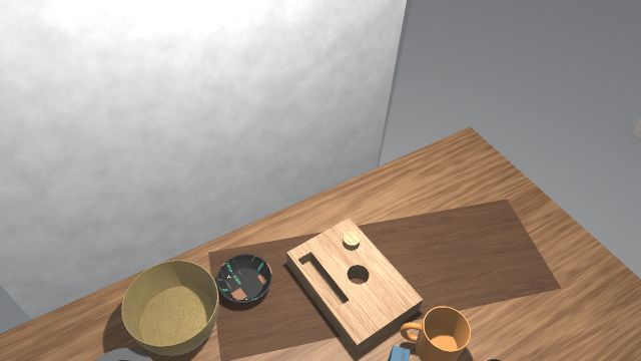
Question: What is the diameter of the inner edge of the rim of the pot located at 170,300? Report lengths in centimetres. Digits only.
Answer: 14

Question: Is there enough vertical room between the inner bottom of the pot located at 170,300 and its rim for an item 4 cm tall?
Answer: Yes

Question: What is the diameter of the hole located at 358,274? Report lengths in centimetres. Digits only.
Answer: 4

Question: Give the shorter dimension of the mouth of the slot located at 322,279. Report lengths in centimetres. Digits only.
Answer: 3

